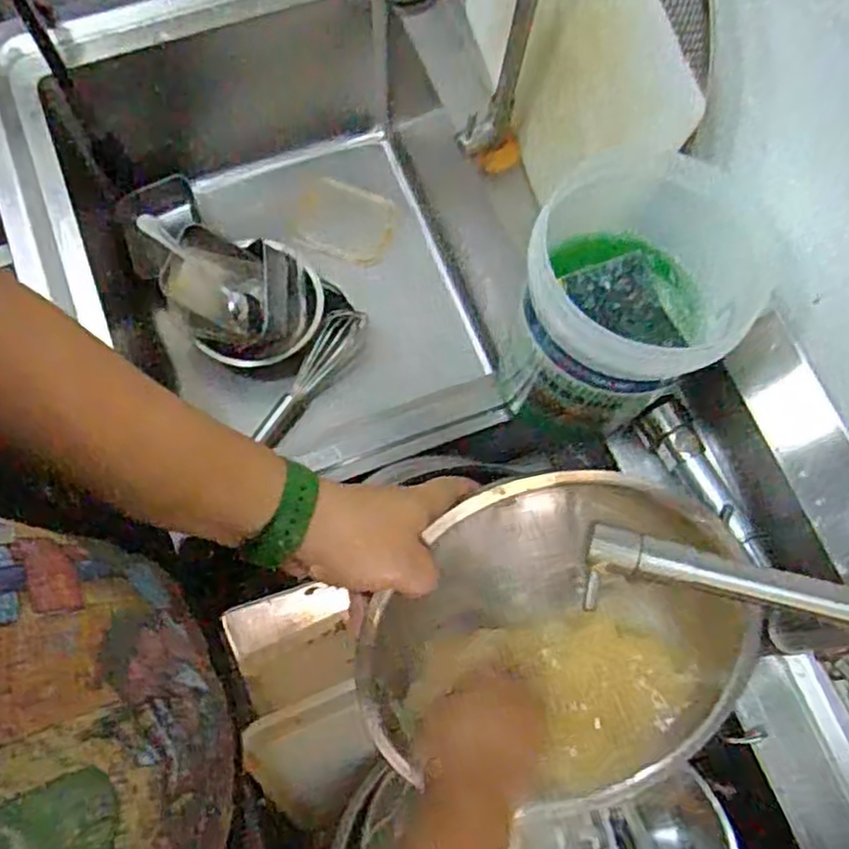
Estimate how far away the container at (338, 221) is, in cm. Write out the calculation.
Endpoints: (295, 206), (394, 239)
Actual size ≈ 14.6 cm
Size in pixels = √((394 - 295)² + (239 - 206)²) = 104 px
Focal length ≈ 730 px
Distance from the camera = focal length · actual size / size in pixels = 730 · 14.6 / 104 = 102.5 cm
